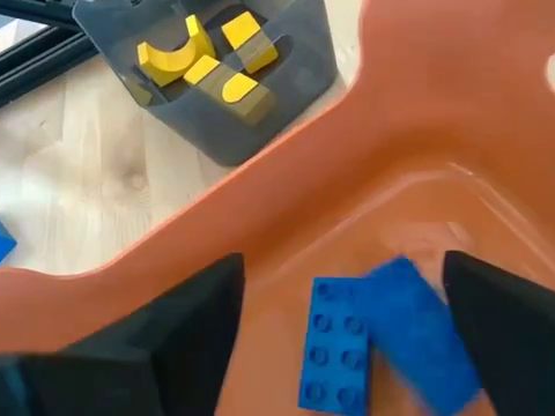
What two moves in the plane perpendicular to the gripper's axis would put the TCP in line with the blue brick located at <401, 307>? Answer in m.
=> You'd move 0.028 metres to the right and 0.045 metres down.
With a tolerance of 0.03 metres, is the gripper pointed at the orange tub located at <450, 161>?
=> no
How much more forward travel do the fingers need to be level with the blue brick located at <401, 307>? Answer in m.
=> About 0.043 metres along the axis.
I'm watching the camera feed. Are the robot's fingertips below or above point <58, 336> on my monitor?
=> The robot's fingertips appear above point <58, 336> in the shot.
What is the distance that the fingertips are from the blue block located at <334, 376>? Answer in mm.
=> It measures 84 millimetres.
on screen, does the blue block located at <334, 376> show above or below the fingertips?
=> In the image, the blue block located at <334, 376> is below the fingertips.
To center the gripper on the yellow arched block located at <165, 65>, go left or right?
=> Left!
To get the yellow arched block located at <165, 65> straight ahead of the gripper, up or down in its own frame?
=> Shift up.
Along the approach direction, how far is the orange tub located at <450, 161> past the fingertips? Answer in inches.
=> 4.4 inches ahead.
